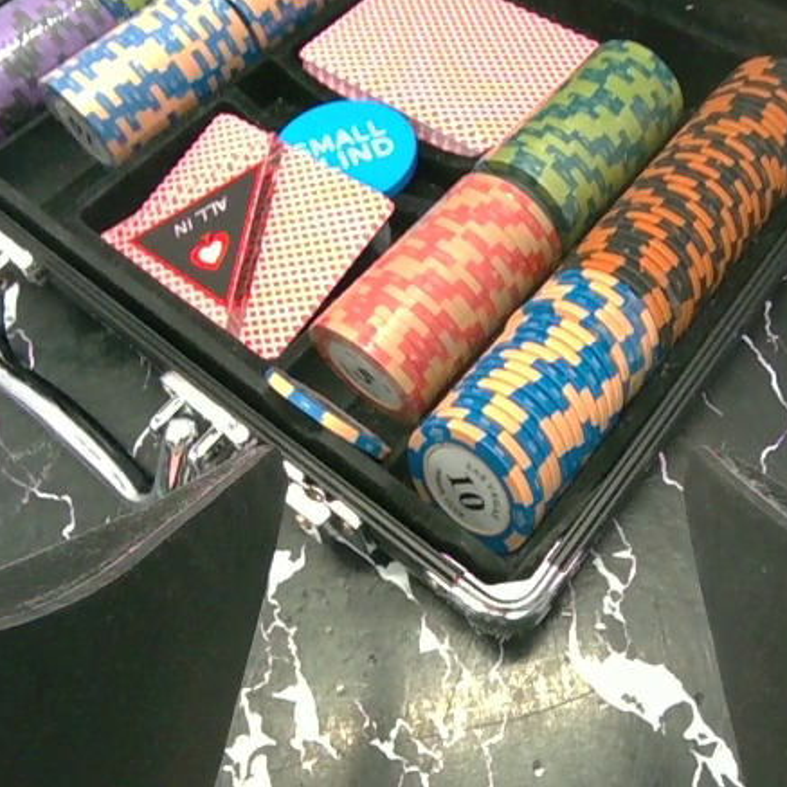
The blue disc located at [353, 135] is located 160 mm from the end effector's fingertips.
